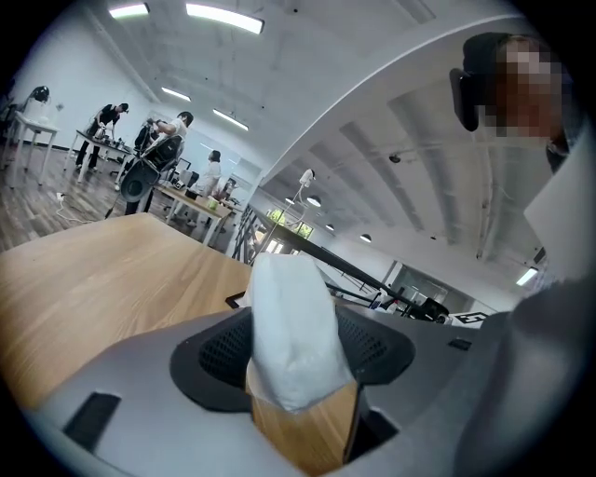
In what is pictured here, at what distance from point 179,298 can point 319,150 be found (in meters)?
4.53

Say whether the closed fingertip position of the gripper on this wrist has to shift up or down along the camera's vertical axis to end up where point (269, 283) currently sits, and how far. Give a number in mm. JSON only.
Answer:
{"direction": "up", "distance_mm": 24}

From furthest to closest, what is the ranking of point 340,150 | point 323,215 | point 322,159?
point 323,215 → point 322,159 → point 340,150

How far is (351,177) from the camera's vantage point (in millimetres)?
4106

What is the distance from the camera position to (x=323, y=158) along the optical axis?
3.98 metres

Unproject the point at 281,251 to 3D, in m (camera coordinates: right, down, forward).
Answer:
(-0.090, 0.082, 0.924)

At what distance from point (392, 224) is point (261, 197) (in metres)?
5.81

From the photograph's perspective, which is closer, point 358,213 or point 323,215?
point 358,213

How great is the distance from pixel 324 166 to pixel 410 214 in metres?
3.32

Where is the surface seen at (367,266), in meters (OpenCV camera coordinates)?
(2.900, 1.141, 5.250)

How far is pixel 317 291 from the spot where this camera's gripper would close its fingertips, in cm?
2.4

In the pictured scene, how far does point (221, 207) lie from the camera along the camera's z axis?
6.431 ft

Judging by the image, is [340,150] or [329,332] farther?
[340,150]

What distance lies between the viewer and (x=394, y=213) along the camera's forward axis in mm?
4470

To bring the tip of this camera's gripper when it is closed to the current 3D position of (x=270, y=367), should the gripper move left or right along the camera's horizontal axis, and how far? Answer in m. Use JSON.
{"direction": "left", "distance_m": 0.022}

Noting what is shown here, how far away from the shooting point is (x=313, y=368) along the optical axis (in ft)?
0.20

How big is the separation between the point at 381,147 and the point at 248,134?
409.2 cm

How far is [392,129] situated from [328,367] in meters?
3.36

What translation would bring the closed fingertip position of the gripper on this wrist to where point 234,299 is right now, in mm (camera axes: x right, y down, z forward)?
(-193, 132, 279)

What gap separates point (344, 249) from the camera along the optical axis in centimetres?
600.4

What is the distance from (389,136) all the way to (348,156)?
1.31m

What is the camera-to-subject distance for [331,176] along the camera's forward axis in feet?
15.03

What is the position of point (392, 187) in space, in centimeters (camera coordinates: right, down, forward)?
(278.6, -146.4, 344.1)

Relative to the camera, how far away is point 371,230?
5.64 meters

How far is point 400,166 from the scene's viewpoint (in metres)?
2.62

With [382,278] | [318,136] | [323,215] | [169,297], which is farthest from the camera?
[323,215]
